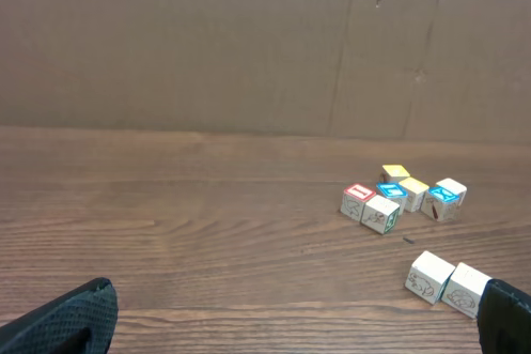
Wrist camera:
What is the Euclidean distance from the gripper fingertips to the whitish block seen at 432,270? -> Around 25.9 centimetres, I'd say.
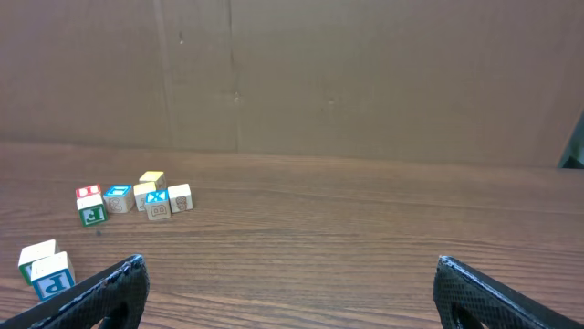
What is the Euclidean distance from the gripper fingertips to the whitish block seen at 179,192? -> Around 37.9 centimetres, I'd say.
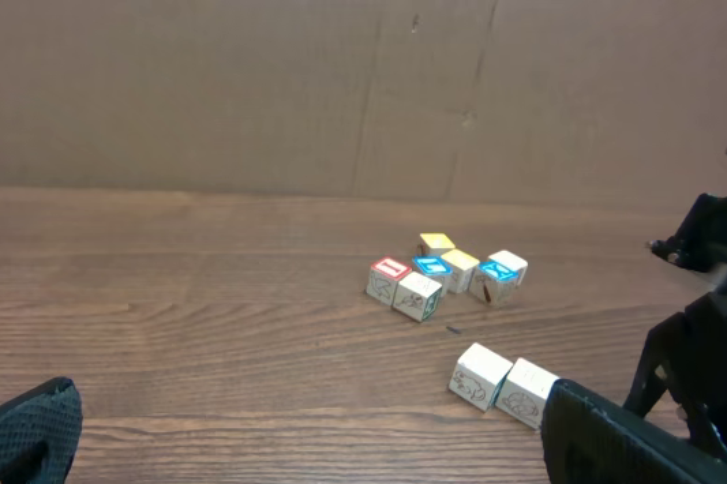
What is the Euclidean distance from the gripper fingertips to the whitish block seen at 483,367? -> Around 25.9 centimetres, I'd say.
